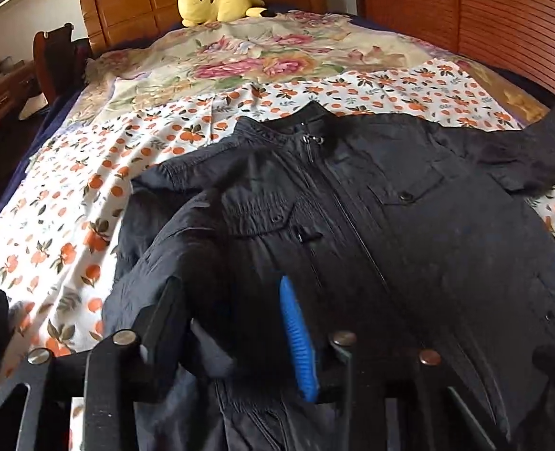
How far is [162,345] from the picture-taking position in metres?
0.076

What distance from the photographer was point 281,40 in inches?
40.63

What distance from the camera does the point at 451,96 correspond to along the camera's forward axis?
0.549 meters

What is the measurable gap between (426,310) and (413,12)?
51.72 inches

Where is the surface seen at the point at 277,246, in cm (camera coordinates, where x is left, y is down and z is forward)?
(-0.1, 2.3, 31.9)

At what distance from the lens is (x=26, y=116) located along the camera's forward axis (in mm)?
944

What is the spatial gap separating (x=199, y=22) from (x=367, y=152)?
50.10 inches

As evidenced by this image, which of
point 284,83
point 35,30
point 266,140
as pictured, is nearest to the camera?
point 266,140

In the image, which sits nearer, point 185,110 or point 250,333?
point 250,333

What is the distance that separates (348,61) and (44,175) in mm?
855

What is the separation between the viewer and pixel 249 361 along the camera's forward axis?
0.741 ft

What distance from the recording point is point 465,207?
12.39 inches

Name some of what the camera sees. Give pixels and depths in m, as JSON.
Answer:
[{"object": "floral bed", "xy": [61, 215], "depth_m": 0.386}, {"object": "yellow plush toy", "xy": [218, 0], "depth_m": 1.120}, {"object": "black zip jacket", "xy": [385, 225], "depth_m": 0.326}]

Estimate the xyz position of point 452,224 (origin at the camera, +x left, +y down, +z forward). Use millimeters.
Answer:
(-210, 1, 307)

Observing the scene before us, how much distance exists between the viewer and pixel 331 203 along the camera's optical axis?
14.12 inches

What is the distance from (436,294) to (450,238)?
79mm

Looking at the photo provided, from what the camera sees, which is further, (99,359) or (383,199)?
(383,199)

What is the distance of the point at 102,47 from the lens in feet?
3.953
